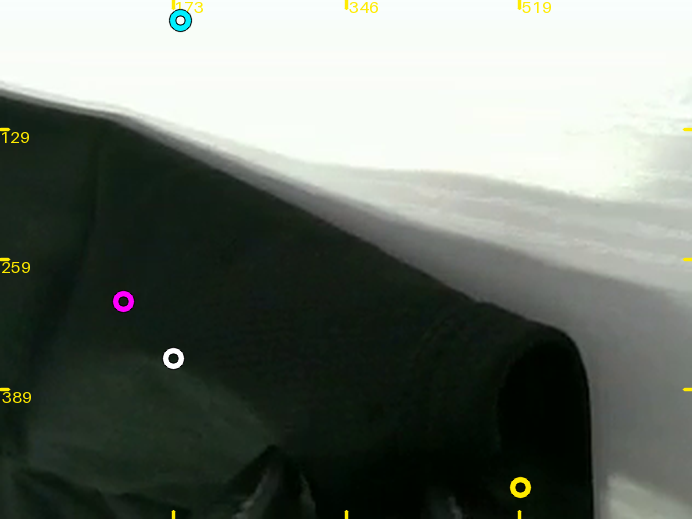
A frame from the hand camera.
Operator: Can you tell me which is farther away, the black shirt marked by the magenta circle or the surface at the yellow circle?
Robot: The black shirt marked by the magenta circle
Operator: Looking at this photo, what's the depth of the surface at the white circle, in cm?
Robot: 17.6 centimetres
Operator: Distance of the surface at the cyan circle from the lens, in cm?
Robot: 16.9 centimetres
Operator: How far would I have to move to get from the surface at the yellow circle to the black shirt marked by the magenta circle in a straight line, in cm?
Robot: 9.9 centimetres
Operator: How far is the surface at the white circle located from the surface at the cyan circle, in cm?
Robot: 6.5 centimetres
